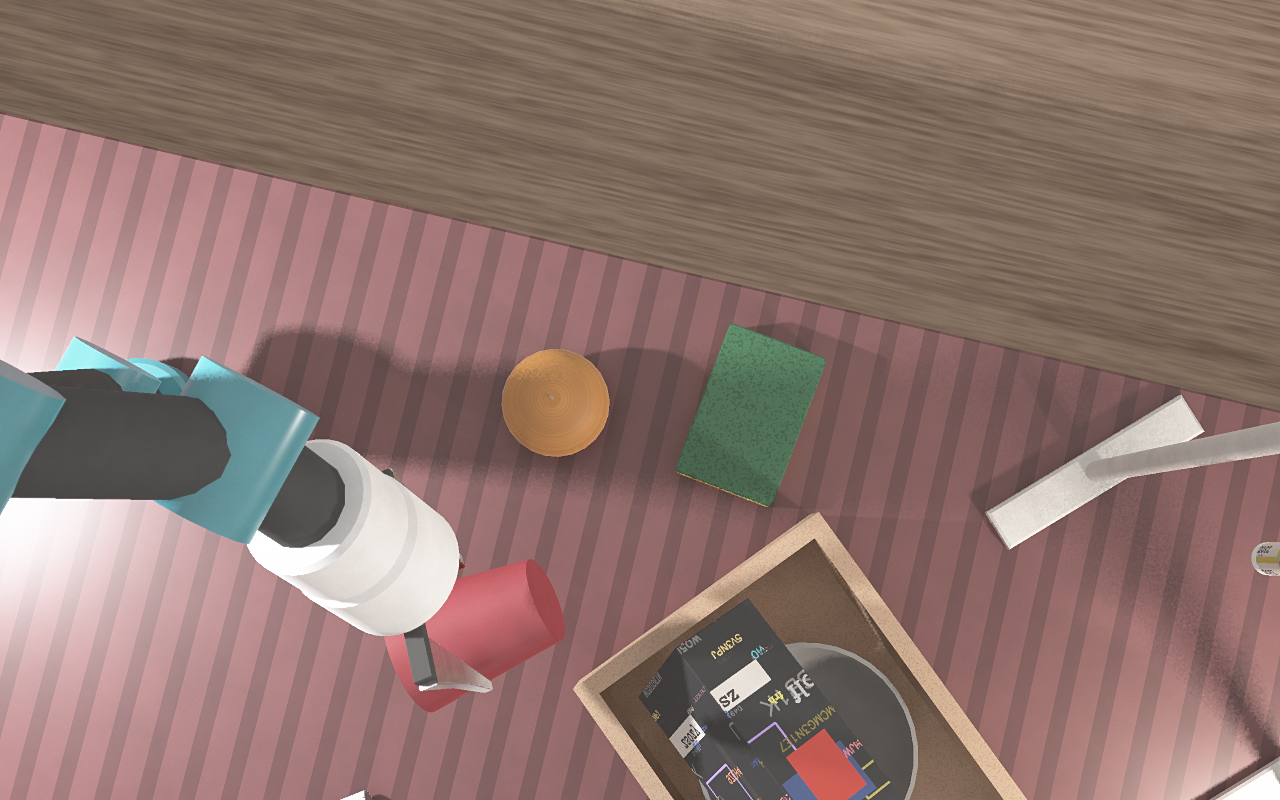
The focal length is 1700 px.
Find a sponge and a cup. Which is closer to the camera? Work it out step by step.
Sponge: at (750, 415), depth: about 117.8 cm
Cup: at (487, 626), depth: about 98.8 cm
Comparison: 98.8 < 117.8
Closer: cup
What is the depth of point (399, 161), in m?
1.960
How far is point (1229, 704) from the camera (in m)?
1.180
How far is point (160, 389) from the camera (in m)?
1.181
